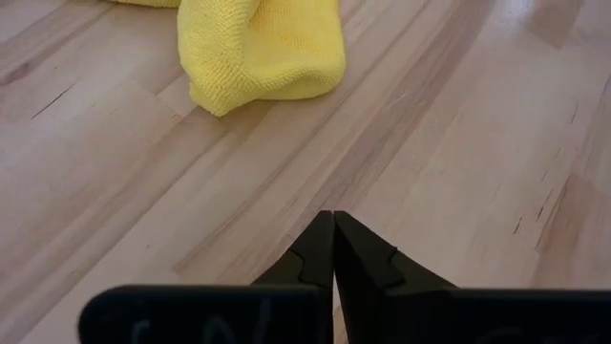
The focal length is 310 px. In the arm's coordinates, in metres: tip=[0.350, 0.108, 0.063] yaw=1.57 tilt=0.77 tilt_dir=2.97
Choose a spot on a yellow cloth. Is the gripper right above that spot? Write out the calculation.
Yellow cloth: pixel (259, 48)
Spot straight below the gripper: (305, 258)
Gap right in the image ≈ -0.034 m
Gap up in the image ≈ 0.113 m
Image right, in the arm's axes = (cos(yaw), sin(yaw)) = (cos(1.57), sin(1.57)) = (0.001, 1.000)
Image up, in the arm's axes = (-sin(yaw), cos(yaw)) = (-1.000, 0.001)
Move = gap right × image right + gap up × image up = -0.034 × (0.001, 1.000) + 0.113 × (-1.000, 0.001) = (-0.113, -0.034) m
Target = tip + move = (0.350, 0.108) + (-0.113, -0.034) = (0.237, 0.074) m
Length of the move = √((-0.113)² + (-0.034)²) = 0.118 m
Lined up (within 0.02 m)? 0.118 ≥ 0.02, so no
